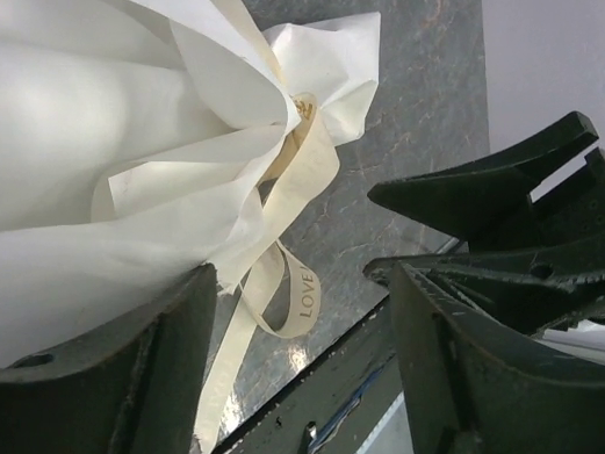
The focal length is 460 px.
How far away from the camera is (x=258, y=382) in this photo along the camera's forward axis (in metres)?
0.33

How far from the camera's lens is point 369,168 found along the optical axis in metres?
0.44

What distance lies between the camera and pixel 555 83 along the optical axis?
0.69 metres

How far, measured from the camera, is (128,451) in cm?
7.7

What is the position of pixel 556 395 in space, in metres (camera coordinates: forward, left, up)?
(0.050, -0.028, -0.019)

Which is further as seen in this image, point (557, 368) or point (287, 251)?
point (287, 251)

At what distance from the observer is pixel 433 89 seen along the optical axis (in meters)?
0.55

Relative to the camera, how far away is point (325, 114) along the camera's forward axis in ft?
0.96

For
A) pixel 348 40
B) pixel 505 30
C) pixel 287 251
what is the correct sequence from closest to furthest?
pixel 348 40 < pixel 287 251 < pixel 505 30

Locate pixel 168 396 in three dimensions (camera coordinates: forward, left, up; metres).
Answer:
(0.098, 0.029, -0.036)

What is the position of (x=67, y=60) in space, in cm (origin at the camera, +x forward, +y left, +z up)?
(14.4, 7.5, 5.3)

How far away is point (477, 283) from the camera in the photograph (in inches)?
8.41

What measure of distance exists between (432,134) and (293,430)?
37.5cm

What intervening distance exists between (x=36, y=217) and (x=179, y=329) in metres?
0.08

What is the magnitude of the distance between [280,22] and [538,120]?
1.852ft

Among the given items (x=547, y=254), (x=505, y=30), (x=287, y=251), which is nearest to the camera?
(x=547, y=254)

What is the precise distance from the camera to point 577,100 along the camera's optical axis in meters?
0.69

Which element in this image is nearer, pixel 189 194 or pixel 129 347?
pixel 129 347

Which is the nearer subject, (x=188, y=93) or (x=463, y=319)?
(x=463, y=319)

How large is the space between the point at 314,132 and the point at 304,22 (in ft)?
0.55

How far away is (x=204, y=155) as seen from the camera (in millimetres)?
173

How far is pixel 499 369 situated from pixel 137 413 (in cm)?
6.1

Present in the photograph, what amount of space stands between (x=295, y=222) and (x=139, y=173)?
0.20 meters
